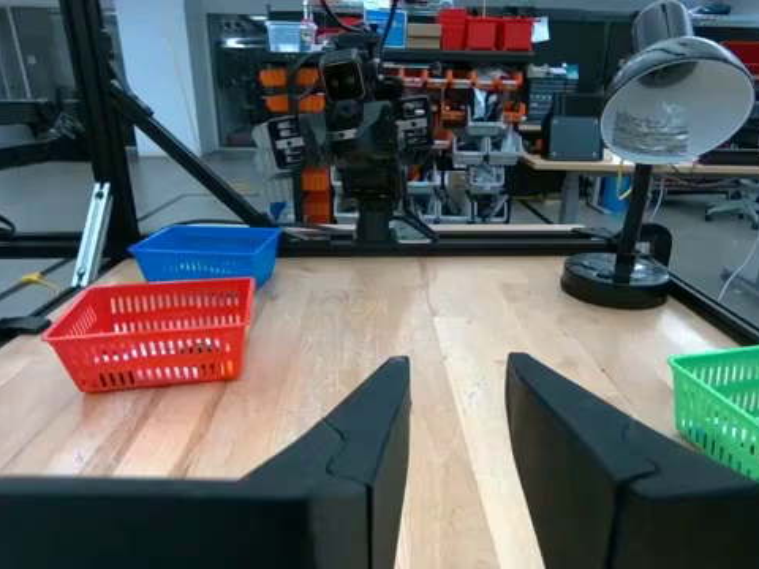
Operator: What's the camera's distance to the red basket located at 146,334? Tell me briefly.
Robot: The depth is 39.1 cm.
Operator: Is it a move to the right to line the TCP up with the red basket located at 146,334? (Y/N)
Robot: N.
